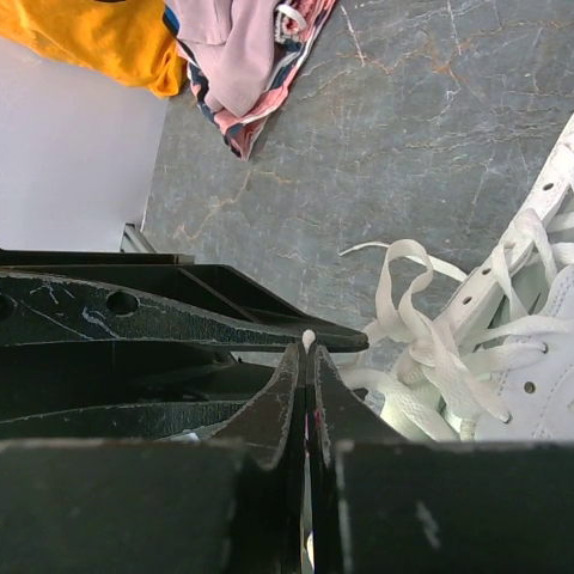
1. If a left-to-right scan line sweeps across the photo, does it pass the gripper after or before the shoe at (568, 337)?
before
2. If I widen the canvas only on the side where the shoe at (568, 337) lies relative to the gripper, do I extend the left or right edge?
right
